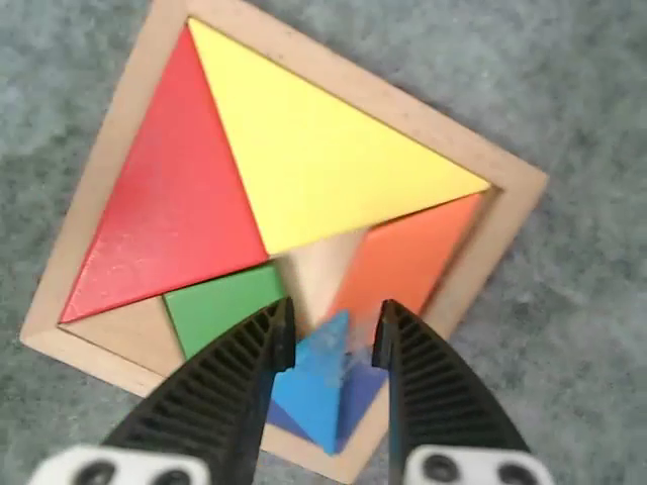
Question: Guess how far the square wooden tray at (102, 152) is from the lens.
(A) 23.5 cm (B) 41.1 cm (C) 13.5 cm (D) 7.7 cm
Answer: (C)

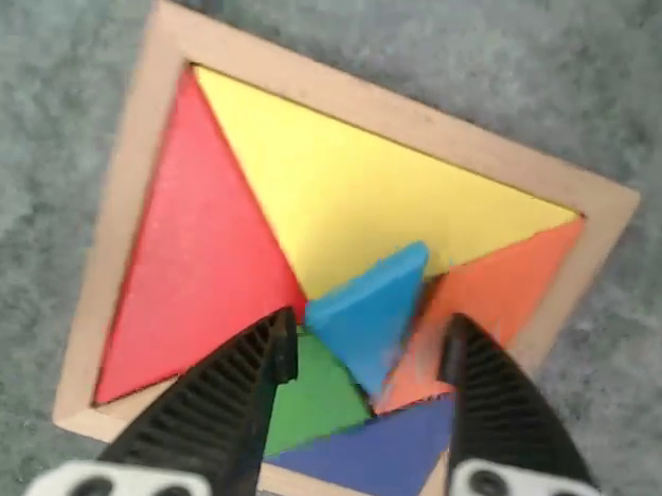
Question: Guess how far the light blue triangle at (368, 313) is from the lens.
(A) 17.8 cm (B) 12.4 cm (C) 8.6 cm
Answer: (B)

